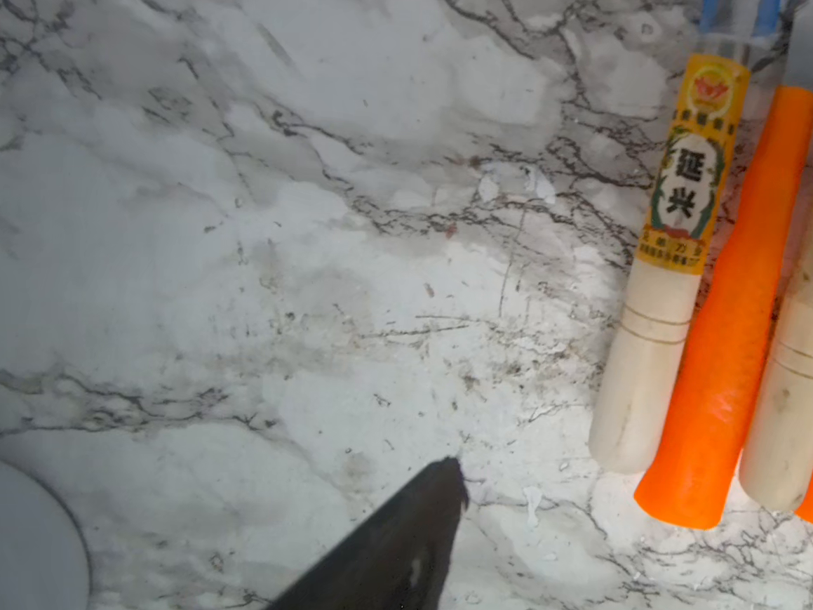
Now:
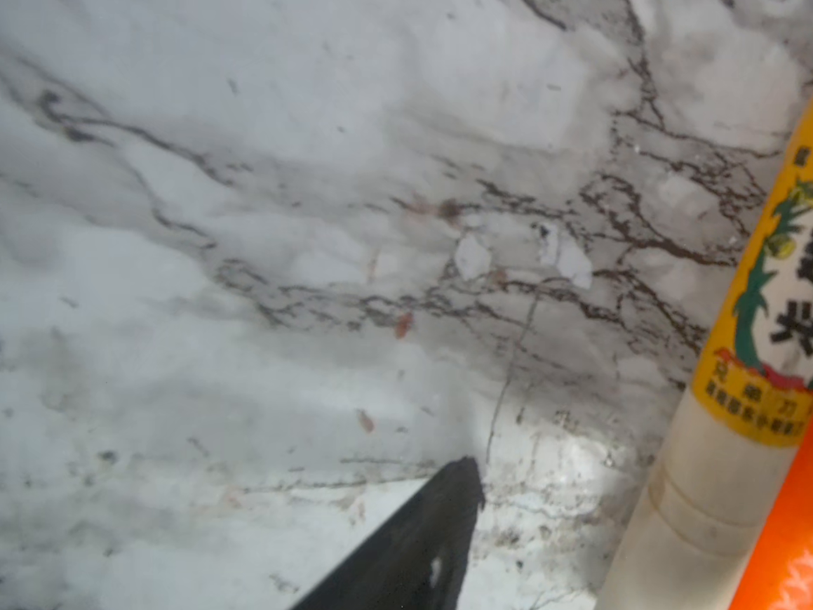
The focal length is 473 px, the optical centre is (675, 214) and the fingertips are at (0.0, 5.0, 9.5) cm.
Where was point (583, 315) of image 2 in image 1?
[551, 220]
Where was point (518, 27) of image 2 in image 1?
[508, 60]
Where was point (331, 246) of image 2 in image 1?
[412, 186]
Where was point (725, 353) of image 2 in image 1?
[646, 225]
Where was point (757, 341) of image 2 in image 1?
[660, 213]
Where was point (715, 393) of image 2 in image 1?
[643, 247]
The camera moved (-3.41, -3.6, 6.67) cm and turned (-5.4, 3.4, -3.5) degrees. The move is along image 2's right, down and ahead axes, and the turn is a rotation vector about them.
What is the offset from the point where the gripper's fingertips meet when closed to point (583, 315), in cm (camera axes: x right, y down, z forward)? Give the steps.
Same point in image 1: (551, 220)
Lens distortion: small
Without the rotation = (551, 220) rotated by (5.4, -3.4, 3.5) degrees = (521, 166)
Parallax in y = 166 − 315 = -149 px
Pixels from centre = 166 − 214 = -48 px
Depth = (focal length × move down − pixels from centre × move ahead) / parallax = (473 × (-3.6) − (-48) × 6.67) / (-149) = (-1702.8 − (-320.16)) / (-149) = -1382.64 / (-149) = 9.3 cm
Right of the camera ≈ -1.8 cm
Down from the camera ≈ 1.8 cm
From the fingertips = (right, down, depth) − fingertips = (-1.8, 1.8, 9.3) − (0.0, 5.0, 9.5) = (-1.8, -3.2, -0.2) cm
Between the fingers? no
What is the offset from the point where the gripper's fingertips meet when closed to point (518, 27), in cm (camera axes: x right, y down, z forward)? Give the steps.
Same point in image 1: (508, 60)
Lens distortion: small
Without the rotation = (508, 60) rotated by (5.4, -3.4, 3.5) degrees = (480, -7)
Parallax in x = 480 − 518 = -38 px
Pixels from centre = 480 − 675 = -195 px
Depth = (focal length × move right − pixels from centre × move ahead) / parallax = (473 × (-3.41) − (-195) × 6.67) / (-38) = (-1612.93 − (-1300.65)) / (-38) = -312.28 / (-38) = 8.2 cm
Right of the camera ≈ -2.7 cm
Down from the camera ≈ -3.0 cm
From the fingertips = (right, down, depth) − fingertips = (-2.7, -3.0, 8.2) − (0.0, 5.0, 9.5) = (-2.7, -8.0, -1.3) cm
Between the fingers? no
